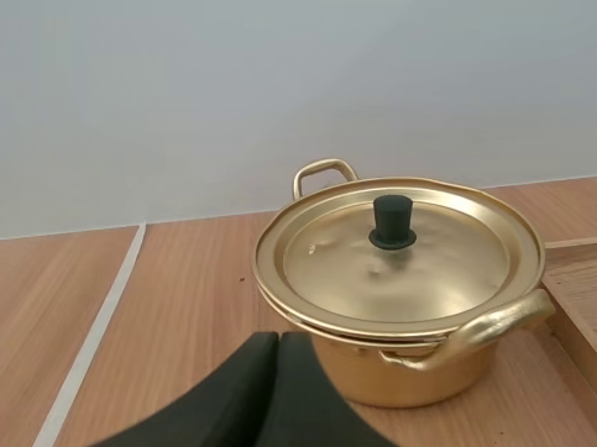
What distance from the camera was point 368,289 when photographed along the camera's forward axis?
254 millimetres

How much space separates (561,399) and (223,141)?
0.350 m

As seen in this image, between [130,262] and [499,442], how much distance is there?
1.093 feet

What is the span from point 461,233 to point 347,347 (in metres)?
0.109

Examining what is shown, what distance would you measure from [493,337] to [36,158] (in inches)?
17.36

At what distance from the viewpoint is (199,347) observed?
0.335 m

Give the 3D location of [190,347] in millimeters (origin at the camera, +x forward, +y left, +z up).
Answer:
(336, 74, -86)

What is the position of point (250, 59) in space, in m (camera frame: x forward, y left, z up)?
(0.429, 0.042, 0.144)

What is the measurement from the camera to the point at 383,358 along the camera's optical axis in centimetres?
23.0

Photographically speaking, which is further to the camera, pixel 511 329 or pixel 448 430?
pixel 448 430

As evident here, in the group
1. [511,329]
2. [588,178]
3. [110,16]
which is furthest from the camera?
[588,178]

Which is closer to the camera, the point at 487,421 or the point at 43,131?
the point at 487,421

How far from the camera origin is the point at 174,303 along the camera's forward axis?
15.07 inches

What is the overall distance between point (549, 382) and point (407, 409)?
0.087 meters

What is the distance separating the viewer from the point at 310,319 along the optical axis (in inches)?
9.33

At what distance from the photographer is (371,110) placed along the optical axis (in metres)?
0.455

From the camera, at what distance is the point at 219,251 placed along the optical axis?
444 mm

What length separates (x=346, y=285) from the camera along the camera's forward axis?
10.23 inches

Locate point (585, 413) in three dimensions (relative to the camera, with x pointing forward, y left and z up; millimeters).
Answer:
(253, -158, -105)

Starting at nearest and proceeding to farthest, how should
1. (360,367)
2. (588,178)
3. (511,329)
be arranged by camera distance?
(511,329) < (360,367) < (588,178)

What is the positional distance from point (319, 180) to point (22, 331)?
28.5 centimetres

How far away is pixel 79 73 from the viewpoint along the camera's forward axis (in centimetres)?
43.2

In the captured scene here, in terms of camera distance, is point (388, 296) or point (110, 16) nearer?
point (388, 296)
